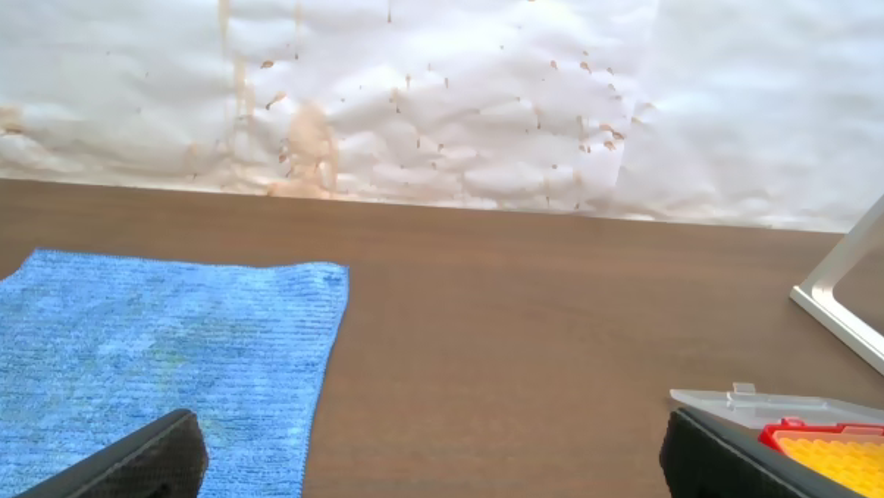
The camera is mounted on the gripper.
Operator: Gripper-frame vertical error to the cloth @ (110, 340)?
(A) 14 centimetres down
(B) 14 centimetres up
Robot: (A)
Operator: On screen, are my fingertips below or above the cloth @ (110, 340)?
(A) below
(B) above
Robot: (A)
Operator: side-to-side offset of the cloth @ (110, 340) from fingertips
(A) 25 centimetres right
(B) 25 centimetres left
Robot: (B)
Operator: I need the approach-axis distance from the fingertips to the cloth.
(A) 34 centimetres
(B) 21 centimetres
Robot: (B)
